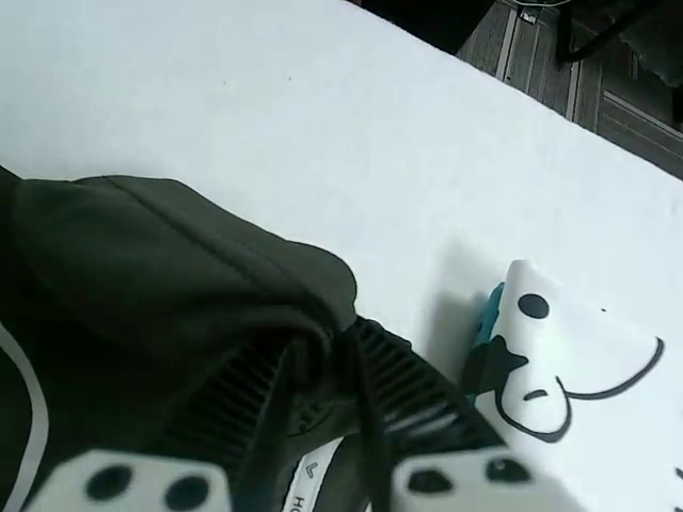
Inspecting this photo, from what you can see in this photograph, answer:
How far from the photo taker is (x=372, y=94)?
0.783ft

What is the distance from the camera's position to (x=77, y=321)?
0.157 m

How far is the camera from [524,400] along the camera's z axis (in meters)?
0.165

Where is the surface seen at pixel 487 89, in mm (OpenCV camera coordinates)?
(82, -86, 262)

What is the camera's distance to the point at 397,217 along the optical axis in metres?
0.220

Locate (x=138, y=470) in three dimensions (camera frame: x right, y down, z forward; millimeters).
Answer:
(-30, 34, 74)

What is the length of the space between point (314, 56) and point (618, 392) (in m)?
0.193

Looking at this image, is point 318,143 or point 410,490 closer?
point 410,490

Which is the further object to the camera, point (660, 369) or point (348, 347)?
point (660, 369)

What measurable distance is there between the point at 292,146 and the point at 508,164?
4.44 inches

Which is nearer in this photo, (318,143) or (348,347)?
(348,347)

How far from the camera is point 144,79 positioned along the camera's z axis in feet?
0.675

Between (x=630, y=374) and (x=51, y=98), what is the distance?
24.4 cm

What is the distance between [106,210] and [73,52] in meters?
0.091

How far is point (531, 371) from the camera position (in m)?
0.169

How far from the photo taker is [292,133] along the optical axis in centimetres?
21.8

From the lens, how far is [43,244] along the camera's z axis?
0.152 m
